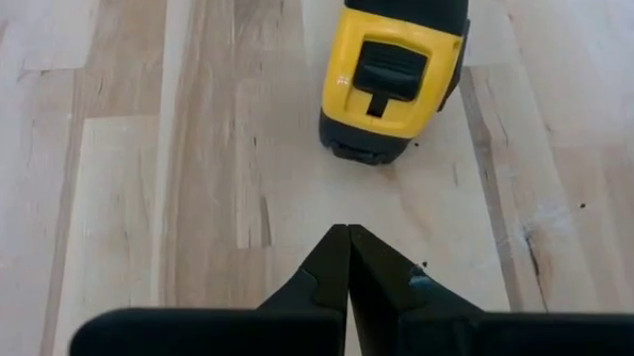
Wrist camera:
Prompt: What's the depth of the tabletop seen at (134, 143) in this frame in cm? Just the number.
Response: 19.0

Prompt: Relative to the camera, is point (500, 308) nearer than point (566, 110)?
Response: Yes.

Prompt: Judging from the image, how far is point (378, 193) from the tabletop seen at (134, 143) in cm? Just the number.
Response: 13.9

